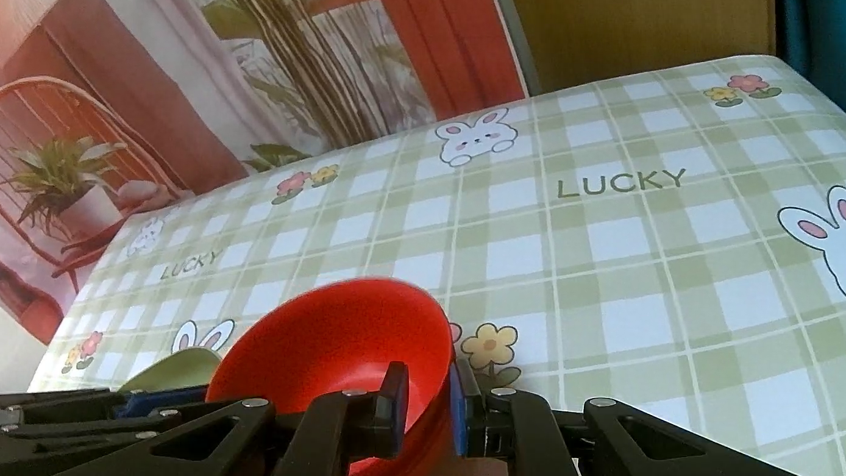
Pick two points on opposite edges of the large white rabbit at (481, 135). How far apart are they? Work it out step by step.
Real size ≈ 6.7 cm
Edges: (442, 147), (512, 127)
Size in pixels = √((512 - 442)² + (147 - 127)²) = 73 px
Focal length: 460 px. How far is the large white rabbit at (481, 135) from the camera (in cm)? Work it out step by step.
Distance from the camera = focal length · real size / size in pixels = 460 · 6.7 / 73 = 42.2 cm
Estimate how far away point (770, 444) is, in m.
0.148
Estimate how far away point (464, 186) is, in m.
0.361
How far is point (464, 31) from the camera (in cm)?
42.3
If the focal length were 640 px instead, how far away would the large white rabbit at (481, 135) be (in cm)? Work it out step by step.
Distance from the camera = focal length · real size / size in pixels = 640 · 6.7 / 73 = 58.7 cm
